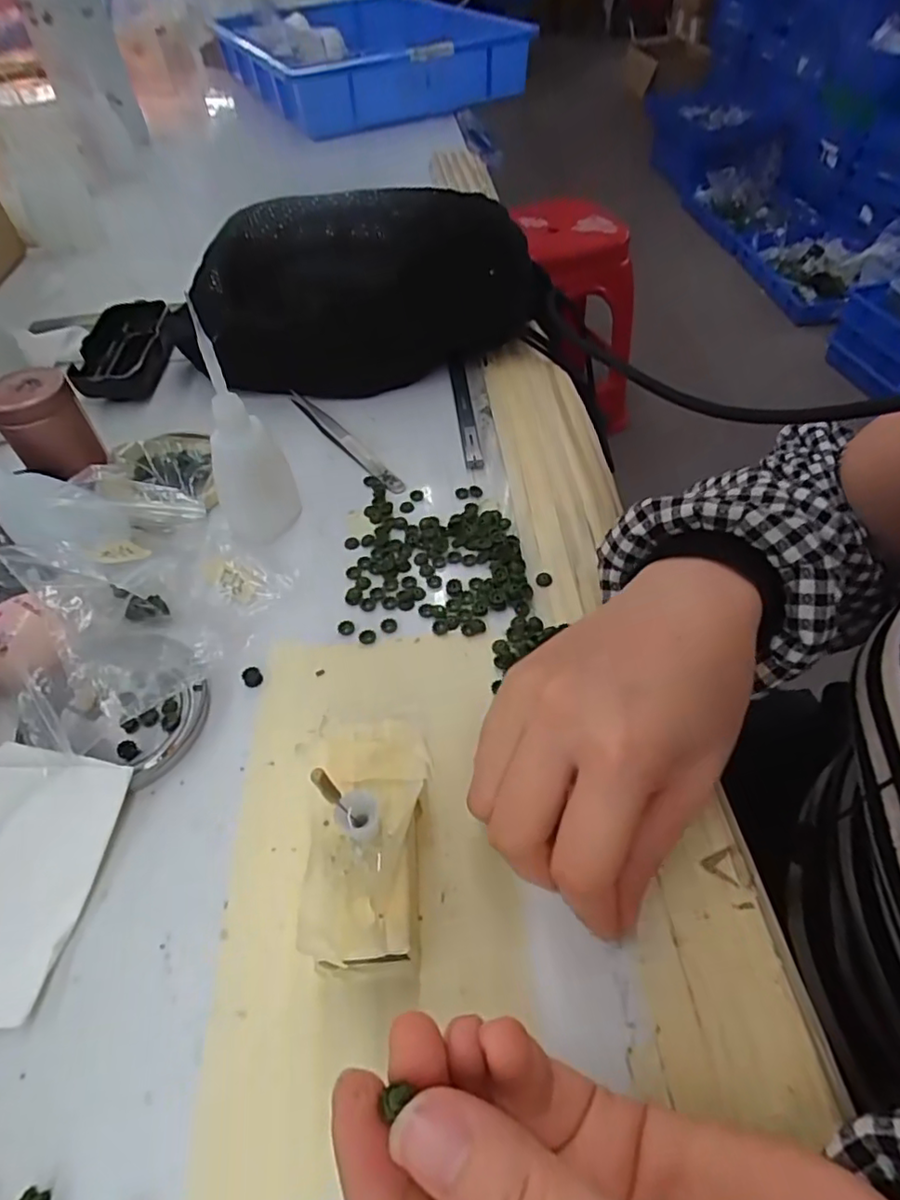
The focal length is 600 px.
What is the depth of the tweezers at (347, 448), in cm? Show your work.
Opposite edges: (292, 393), (402, 493)
Physical size across the line of sight ≈ 9.7 cm
Apparent size = sqrt((402 - 292)^2 + (493 - 393)^2) = 149 px
Distance = focal length * physical size / apparent size = 600 * 9.7 / 149 = 39.1 cm
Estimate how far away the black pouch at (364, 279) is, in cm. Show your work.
Opposite edges: (192, 308), (535, 274)
Physical size across the line of sight ≈ 23.5 cm
Apparent size = sqrt((535 - 192)^2 + (308 - 274)^2) = 345 px
Distance = focal length * physical size / apparent size = 600 * 23.5 / 345 = 40.9 cm
